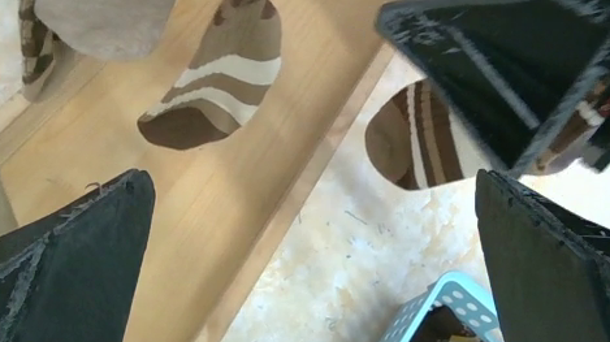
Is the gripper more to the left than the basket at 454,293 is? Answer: Yes
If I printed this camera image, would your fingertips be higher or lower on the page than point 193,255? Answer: Higher
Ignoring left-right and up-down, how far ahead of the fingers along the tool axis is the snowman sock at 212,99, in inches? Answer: 6.1 in
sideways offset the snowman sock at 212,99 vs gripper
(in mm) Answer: 64 mm left
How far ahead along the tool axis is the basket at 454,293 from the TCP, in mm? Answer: 100 mm
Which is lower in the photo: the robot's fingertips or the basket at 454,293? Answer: The basket at 454,293
